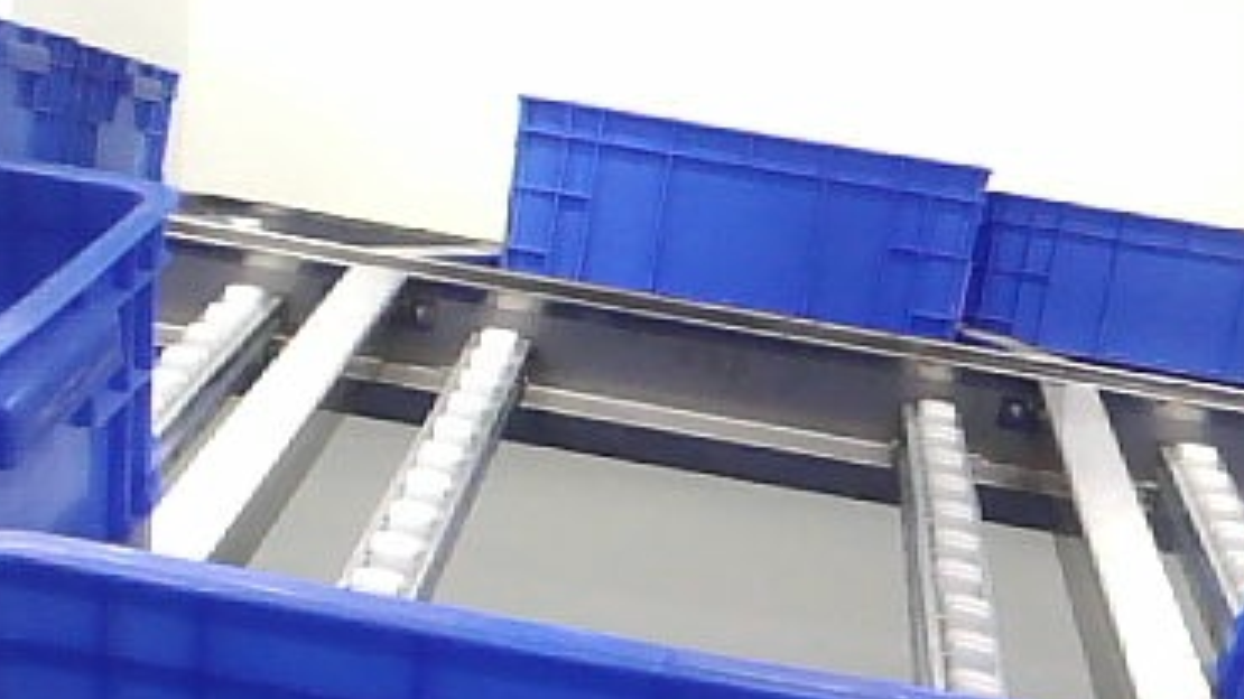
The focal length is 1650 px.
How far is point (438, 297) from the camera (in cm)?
116.0
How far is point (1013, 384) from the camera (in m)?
1.150
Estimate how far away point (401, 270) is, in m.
1.172
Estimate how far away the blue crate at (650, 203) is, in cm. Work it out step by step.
True size ≈ 42.9 cm
Edge pixels: (513, 182), (971, 255)
Apparent size = √((971 − 513)² + (255 − 182)²) = 464 px
Depth = focal length × true size / apparent size = 1650 × 42.9 / 464 = 152.6 cm
